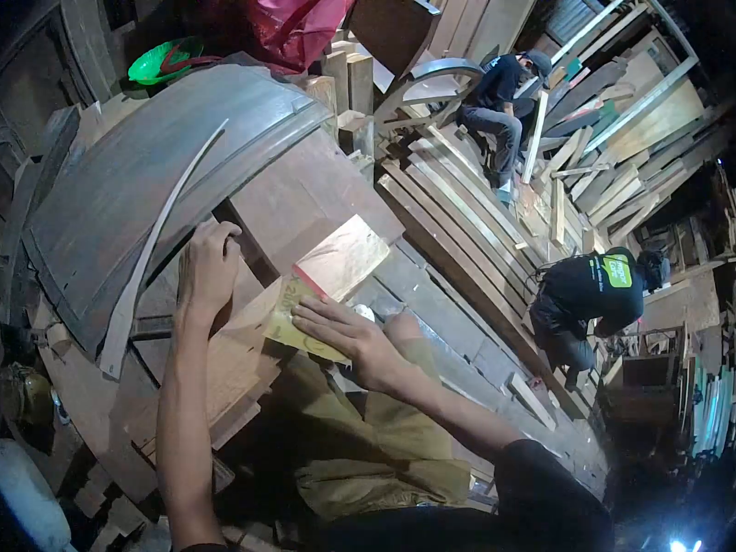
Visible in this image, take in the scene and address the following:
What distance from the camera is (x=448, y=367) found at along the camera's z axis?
111.4 centimetres

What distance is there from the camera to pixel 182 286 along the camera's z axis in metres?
0.285

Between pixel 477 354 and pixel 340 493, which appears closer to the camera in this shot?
pixel 340 493

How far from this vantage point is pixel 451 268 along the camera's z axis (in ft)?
4.061

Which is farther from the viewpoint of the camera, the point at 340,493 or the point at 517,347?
the point at 517,347

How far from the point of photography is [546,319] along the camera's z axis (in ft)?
4.096

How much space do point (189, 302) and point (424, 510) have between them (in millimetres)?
502

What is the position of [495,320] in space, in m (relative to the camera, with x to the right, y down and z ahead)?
(0.623, 0.217, 1.277)

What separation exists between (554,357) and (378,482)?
138.8 cm

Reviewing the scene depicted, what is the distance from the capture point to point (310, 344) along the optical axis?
11.99 inches

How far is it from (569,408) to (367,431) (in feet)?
5.788

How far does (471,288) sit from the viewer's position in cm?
124.9

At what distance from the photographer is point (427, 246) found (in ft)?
4.019

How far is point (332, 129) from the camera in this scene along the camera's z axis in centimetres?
68.9

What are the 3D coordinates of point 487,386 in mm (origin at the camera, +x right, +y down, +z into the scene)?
(580, 543, 1217)

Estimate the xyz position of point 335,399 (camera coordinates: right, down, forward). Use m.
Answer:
(-0.071, 0.261, 0.556)

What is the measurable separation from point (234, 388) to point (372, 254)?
0.856 feet

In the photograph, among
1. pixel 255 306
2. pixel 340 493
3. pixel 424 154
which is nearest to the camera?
pixel 255 306

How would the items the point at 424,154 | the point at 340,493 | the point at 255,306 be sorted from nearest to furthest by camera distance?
the point at 255,306, the point at 340,493, the point at 424,154

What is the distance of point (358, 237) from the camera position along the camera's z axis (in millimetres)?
404

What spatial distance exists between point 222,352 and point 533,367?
1.560 m

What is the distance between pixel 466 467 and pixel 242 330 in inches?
18.84
